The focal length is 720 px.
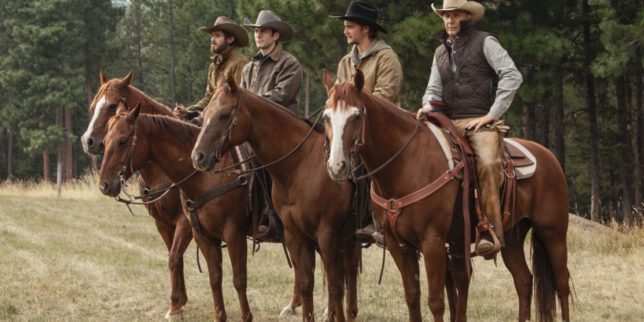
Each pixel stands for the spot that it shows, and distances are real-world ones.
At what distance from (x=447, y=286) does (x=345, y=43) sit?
11.4 meters

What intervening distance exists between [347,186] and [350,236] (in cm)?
53

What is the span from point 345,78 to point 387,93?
24.9 inches

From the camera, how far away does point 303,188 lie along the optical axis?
619cm

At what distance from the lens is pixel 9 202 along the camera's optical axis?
22.5 metres

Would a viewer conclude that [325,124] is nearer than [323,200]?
Yes

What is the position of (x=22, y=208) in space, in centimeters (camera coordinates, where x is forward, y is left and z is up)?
(2085, 861, -138)

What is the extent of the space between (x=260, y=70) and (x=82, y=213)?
13757 millimetres

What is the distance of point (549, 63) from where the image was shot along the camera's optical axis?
16757mm

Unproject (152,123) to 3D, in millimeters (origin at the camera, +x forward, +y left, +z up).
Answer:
(6991, 1646, 365)

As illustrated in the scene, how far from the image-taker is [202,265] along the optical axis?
1131cm

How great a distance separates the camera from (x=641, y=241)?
1167 cm

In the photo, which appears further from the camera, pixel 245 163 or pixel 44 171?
pixel 44 171

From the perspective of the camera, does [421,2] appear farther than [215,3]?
No

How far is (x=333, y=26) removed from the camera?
1709 centimetres

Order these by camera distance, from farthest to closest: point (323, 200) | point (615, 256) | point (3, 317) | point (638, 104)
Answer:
point (638, 104) → point (615, 256) → point (3, 317) → point (323, 200)

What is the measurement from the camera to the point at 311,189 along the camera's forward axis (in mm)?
6180

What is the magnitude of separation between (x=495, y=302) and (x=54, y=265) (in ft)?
21.6

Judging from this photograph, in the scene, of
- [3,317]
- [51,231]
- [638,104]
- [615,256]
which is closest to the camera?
[3,317]

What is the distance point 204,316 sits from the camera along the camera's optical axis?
7871mm

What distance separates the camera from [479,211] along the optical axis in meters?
5.77

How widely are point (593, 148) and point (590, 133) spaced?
1079mm

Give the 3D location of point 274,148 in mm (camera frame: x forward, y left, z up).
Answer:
(6248, 414, 111)
